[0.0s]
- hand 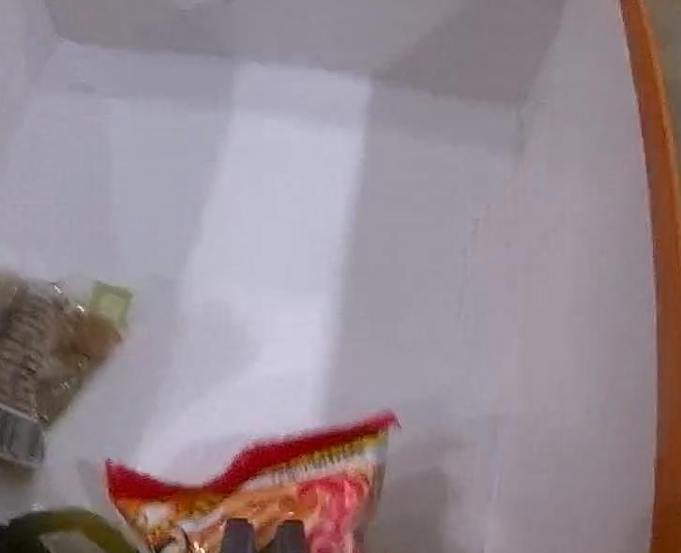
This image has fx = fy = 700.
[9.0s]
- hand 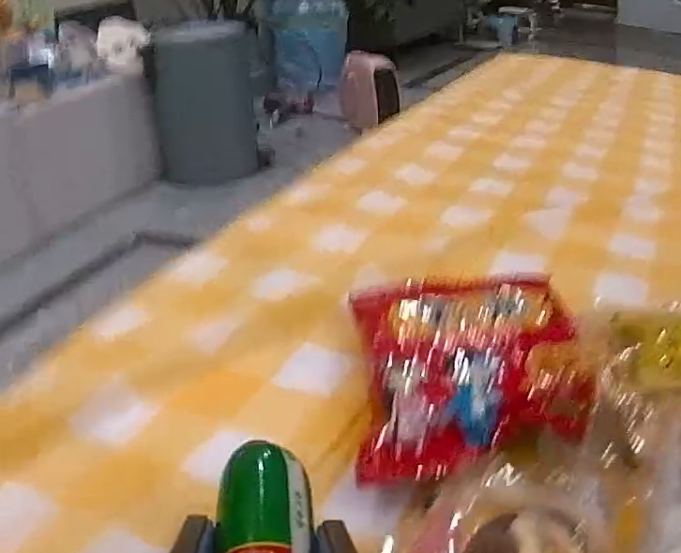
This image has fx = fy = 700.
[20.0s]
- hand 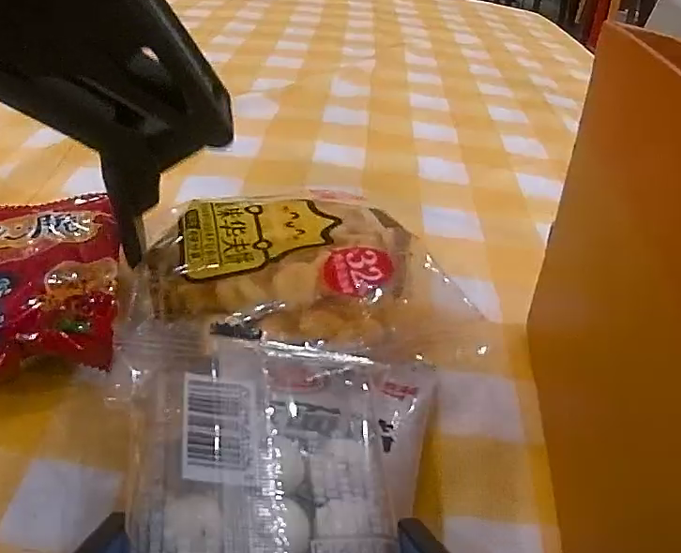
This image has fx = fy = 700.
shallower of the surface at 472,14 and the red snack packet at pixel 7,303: The red snack packet at pixel 7,303
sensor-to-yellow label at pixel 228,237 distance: 214mm
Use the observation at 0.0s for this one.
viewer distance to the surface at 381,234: 255mm
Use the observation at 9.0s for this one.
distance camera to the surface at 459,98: 708mm
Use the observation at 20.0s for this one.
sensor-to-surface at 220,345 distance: 154mm
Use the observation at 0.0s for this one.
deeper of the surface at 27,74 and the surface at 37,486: The surface at 27,74
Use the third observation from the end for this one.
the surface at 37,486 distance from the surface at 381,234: 147mm
